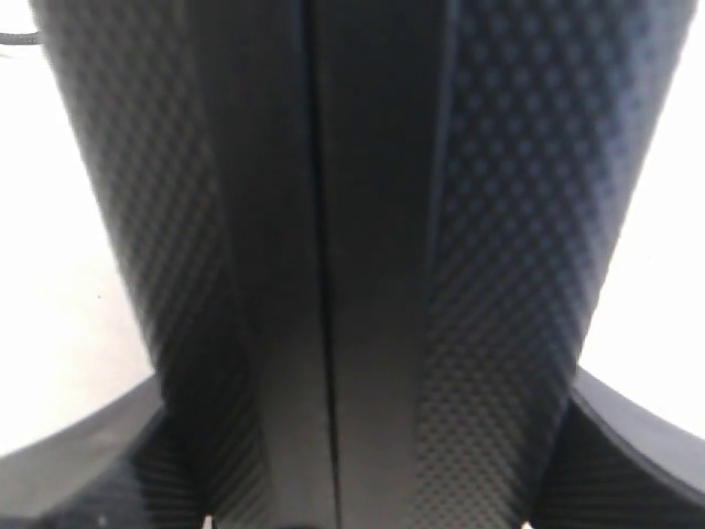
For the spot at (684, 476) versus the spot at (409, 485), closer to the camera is the spot at (684, 476).
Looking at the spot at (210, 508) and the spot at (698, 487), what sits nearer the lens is the spot at (698, 487).
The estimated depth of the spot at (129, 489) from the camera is 67 mm.
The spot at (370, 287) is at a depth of 61 mm.
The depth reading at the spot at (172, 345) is 73 mm.
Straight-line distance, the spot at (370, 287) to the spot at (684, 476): 42 mm.
